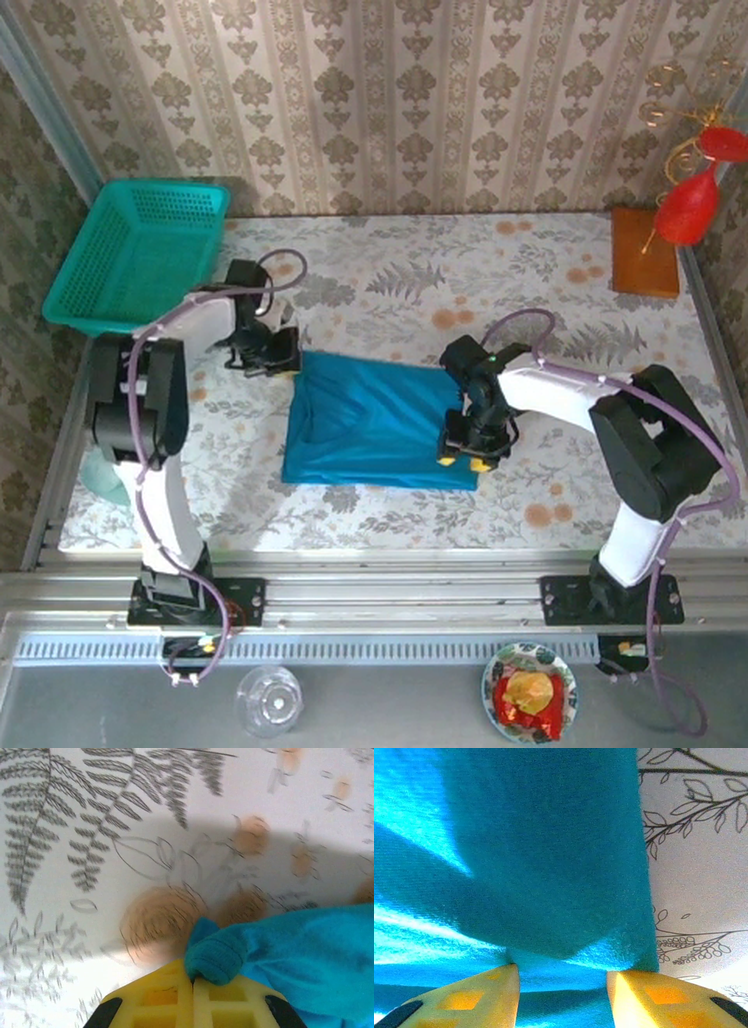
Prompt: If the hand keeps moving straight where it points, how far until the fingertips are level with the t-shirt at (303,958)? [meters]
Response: Something like 0.020 m.

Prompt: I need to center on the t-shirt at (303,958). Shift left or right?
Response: Right!

